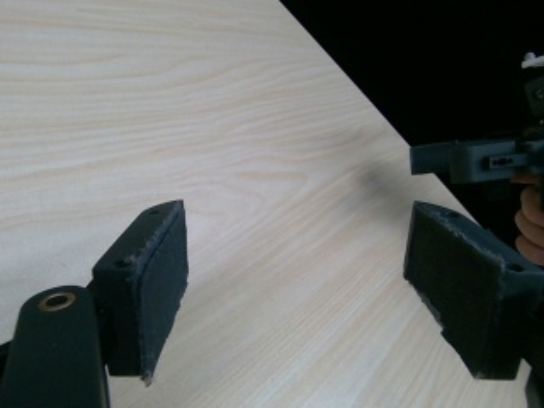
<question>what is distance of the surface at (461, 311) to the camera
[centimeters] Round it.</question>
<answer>Depth: 8 cm.</answer>
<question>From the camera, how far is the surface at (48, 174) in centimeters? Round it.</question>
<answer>It's about 18 cm away.</answer>
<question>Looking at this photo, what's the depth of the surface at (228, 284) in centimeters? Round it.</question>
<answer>It's 20 cm away.</answer>
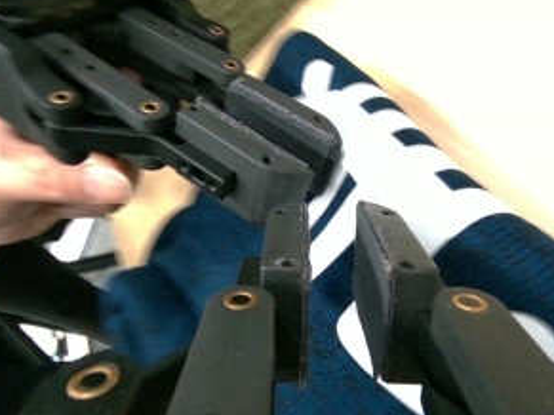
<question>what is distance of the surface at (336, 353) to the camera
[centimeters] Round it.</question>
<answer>Depth: 11 cm.</answer>
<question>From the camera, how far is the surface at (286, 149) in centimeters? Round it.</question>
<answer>It's about 14 cm away.</answer>
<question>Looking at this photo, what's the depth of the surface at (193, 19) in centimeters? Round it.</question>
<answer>It's 15 cm away.</answer>
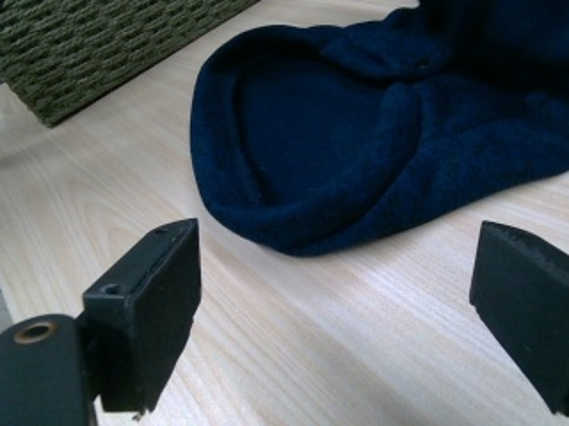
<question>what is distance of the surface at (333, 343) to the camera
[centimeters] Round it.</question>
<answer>Depth: 15 cm.</answer>
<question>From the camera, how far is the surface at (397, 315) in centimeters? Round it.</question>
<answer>It's about 15 cm away.</answer>
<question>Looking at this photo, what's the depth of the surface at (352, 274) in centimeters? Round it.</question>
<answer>It's 17 cm away.</answer>
